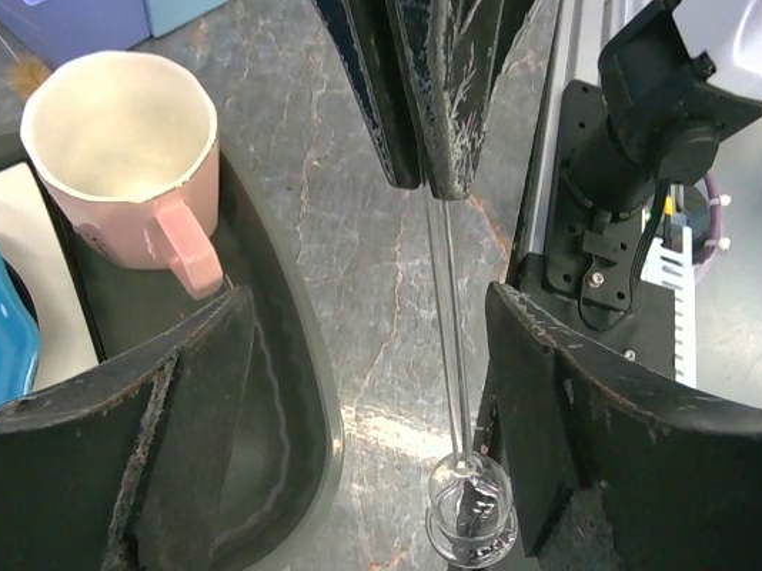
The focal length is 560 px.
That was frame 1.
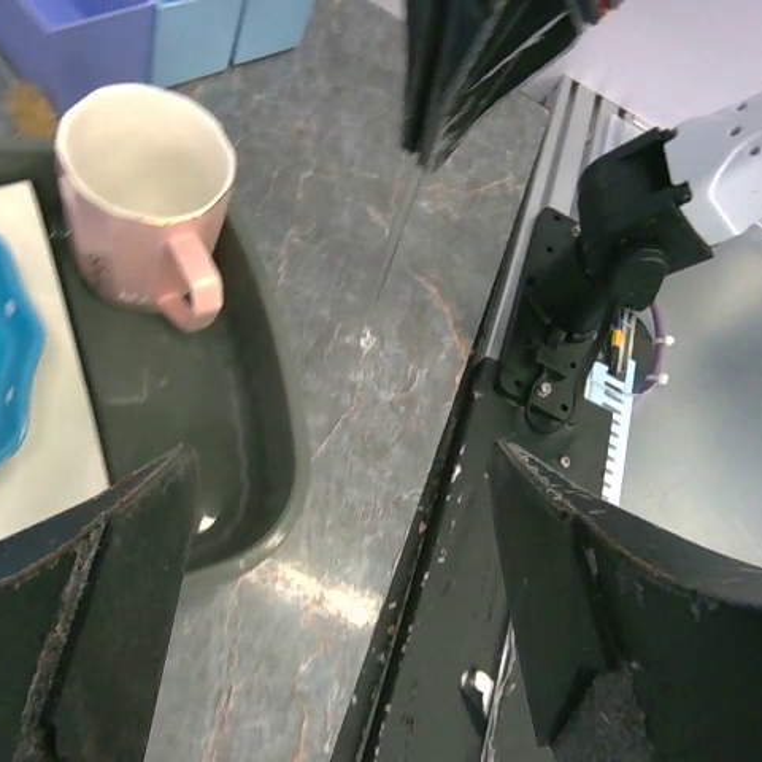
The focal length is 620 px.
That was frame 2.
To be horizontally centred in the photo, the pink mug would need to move right.
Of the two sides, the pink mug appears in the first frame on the left.
